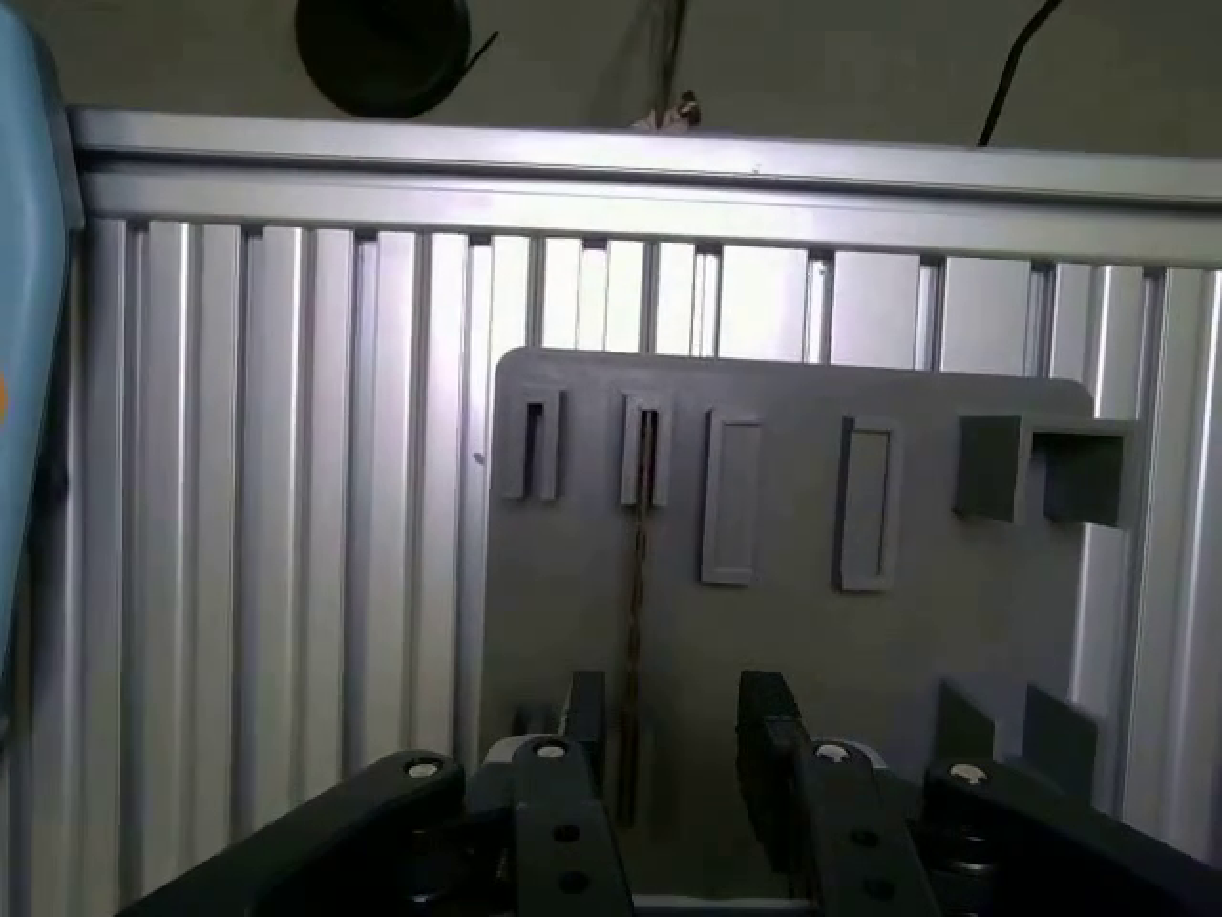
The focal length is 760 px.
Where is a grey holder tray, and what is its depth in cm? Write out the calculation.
Position in the image: (867, 533)
Endpoints: (485, 614), (1072, 648)
Size in pixels = sqrt((1072 - 485)^2 + (648 - 614)^2) = 588 px
Physical size: about 20.7 cm
Depth = focal length * physical size / size in pixels = 760 * 20.7 / 588 = 26.8 cm
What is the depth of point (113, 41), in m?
1.054
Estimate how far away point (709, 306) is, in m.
0.263
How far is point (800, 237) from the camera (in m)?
0.262
